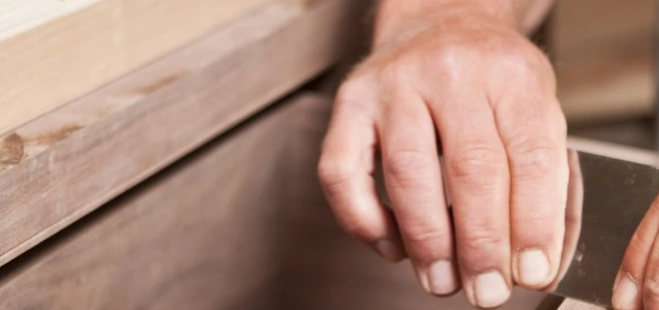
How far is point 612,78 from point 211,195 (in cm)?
155

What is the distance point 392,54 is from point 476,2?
129 mm

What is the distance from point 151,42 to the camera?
75 centimetres

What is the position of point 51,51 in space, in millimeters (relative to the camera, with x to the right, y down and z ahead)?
(-141, -53, 660)

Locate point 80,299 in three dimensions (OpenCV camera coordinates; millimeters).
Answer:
(-140, 82, 734)

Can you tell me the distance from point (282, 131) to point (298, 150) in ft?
0.06

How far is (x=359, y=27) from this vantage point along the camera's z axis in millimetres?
965

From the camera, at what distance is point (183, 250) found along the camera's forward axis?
840 mm

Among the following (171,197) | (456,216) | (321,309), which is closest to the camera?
(456,216)

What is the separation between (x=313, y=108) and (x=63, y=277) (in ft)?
0.87

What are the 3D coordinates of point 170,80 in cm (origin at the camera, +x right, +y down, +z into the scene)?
(-9, -4, 73)

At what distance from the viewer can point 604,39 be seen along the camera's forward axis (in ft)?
7.65

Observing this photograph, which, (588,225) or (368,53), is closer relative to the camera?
(588,225)

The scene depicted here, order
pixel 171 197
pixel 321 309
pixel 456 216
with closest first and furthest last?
pixel 456 216
pixel 171 197
pixel 321 309

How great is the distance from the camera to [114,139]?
0.68 metres

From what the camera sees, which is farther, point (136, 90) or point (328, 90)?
point (328, 90)

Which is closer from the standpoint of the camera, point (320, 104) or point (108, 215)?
point (108, 215)

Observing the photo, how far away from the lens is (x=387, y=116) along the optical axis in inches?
27.2

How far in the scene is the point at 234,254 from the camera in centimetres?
91

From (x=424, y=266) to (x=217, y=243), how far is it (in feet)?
0.78

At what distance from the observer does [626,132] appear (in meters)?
2.35

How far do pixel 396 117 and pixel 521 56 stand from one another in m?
0.08

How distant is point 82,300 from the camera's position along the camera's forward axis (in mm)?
737
